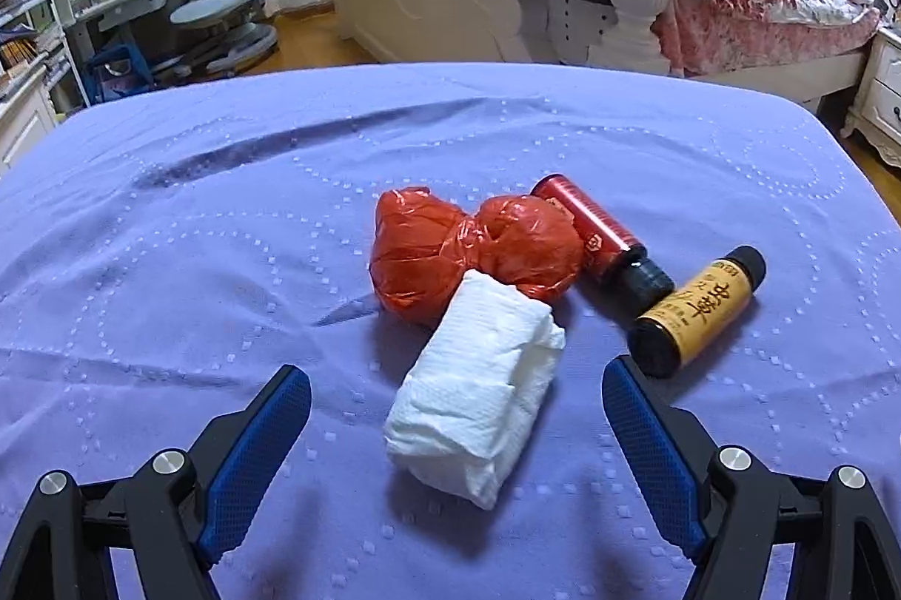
estimated width of the tissue wad (inches) = 1.4
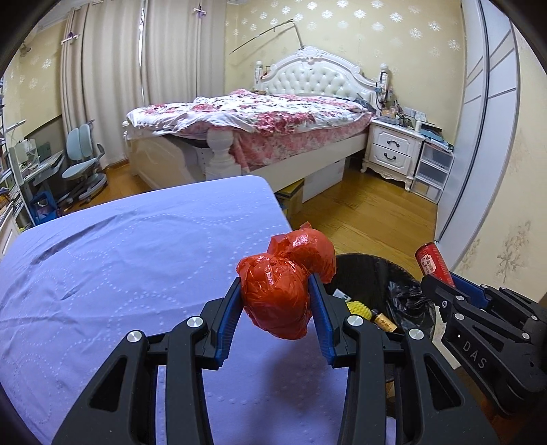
estimated width of the red plastic bag @ (274, 284) (inches) = 1.3
